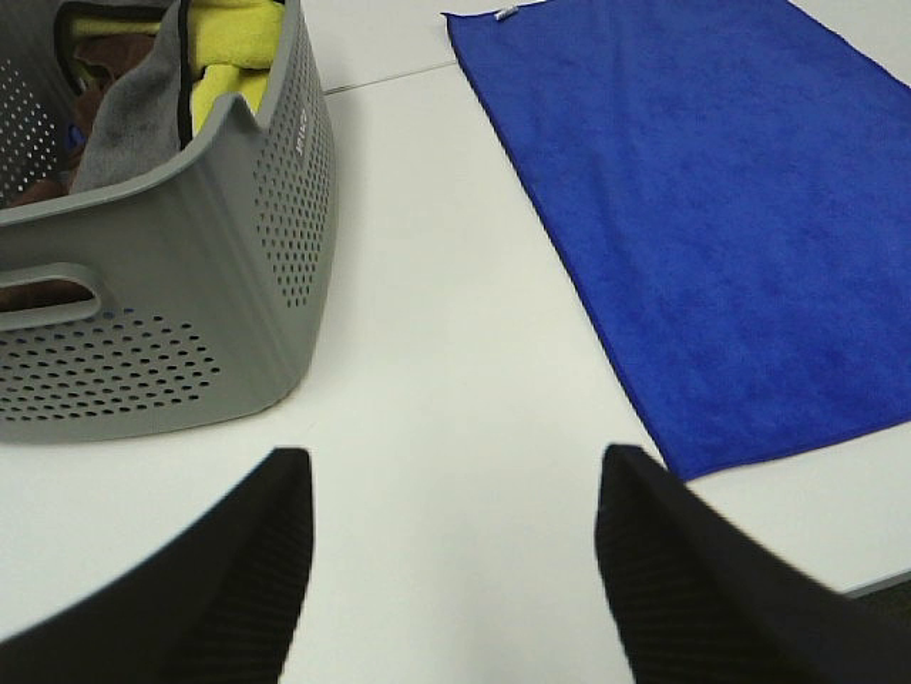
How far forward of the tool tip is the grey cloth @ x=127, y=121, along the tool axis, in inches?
About 15.5 in along the axis.
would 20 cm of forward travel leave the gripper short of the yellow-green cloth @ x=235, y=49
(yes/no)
Yes
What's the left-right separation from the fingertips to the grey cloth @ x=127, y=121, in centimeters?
21.4 cm to the left, roughly.
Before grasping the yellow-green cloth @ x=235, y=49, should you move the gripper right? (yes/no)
No
